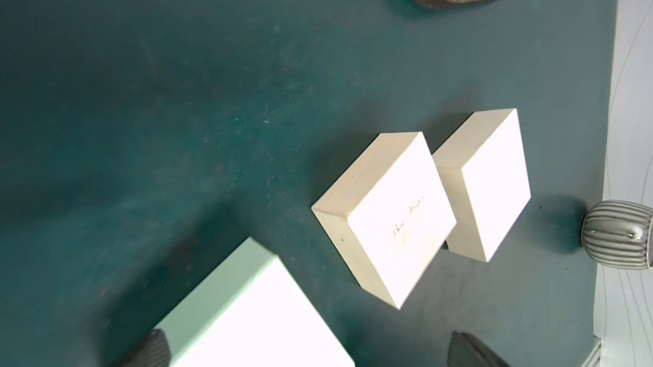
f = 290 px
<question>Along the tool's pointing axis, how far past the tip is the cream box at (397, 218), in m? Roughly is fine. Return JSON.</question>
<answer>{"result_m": 0.09}</answer>
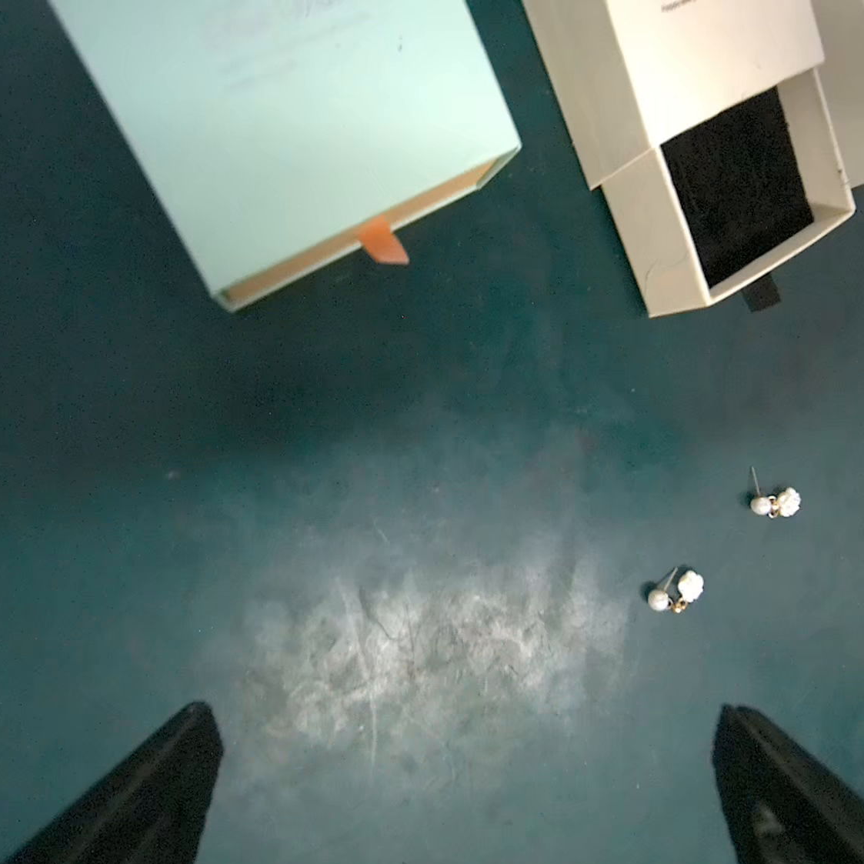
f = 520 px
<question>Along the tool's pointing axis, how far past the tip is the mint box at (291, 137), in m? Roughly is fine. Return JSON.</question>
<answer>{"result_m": 0.08}</answer>
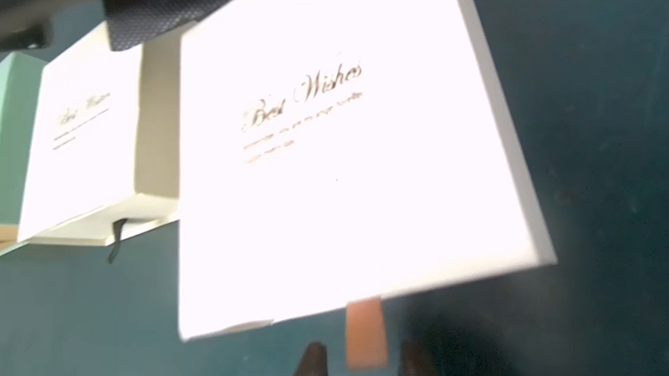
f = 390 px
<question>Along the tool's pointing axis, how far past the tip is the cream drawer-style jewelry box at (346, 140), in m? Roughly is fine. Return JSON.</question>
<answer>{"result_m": 0.02}</answer>
